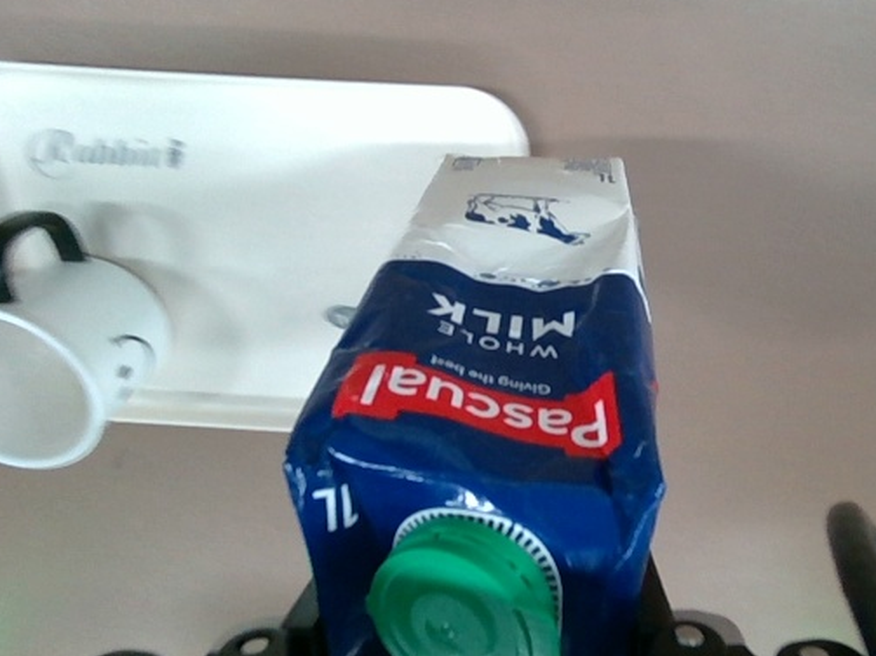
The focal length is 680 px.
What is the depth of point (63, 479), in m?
0.485
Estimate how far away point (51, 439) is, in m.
0.364
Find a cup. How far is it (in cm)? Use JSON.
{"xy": [70, 334], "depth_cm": 33.4}
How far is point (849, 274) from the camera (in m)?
0.398
